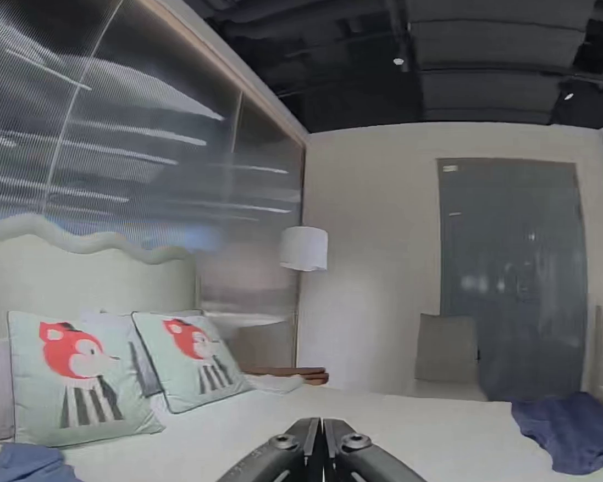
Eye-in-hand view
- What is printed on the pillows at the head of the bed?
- They show a cartoon animal with a red head and dark stripes below it.
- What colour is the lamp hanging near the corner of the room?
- White
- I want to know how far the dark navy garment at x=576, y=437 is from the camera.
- roughly 0.49 m
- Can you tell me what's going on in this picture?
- A gripper reaches over a pale bed with decorated pillows and crumpled blue fabric, in a room with a hanging lamp and a grey door.
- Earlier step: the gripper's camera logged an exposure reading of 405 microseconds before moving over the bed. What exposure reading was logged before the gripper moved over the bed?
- 405 microseconds
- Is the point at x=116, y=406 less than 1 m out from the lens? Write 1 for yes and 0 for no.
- 1
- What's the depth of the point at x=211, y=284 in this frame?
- roughly 1.93 m
